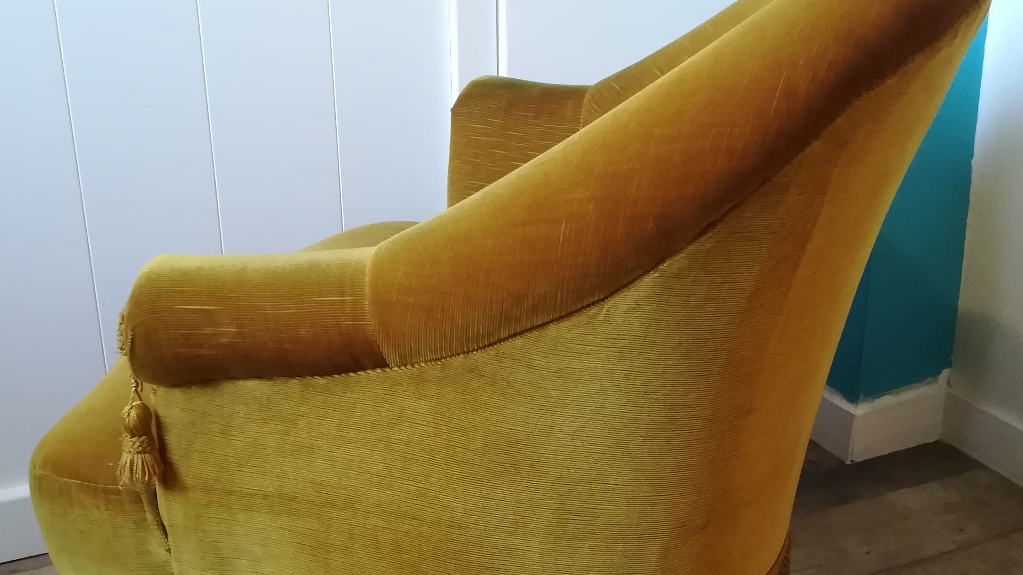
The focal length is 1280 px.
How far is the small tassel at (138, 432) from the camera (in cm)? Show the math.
Opposite edges: (132, 375), (123, 485)
Actual span ≈ 7.5 cm
Span in the image = sqrt((132 - 123)^2 + (485 - 375)^2) = 110 px
Distance = focal length * actual span / span in the image = 1280 * 7.5 / 110 = 87.3 cm
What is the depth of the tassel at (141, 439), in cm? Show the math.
Opposite edges: (137, 379), (127, 486)
Actual span ≈ 7.2 cm
Span in the image = sqrt((137 - 127)^2 + (486 - 379)^2) = 107 px
Distance = focal length * actual span / span in the image = 1280 * 7.2 / 107 = 86.1 cm
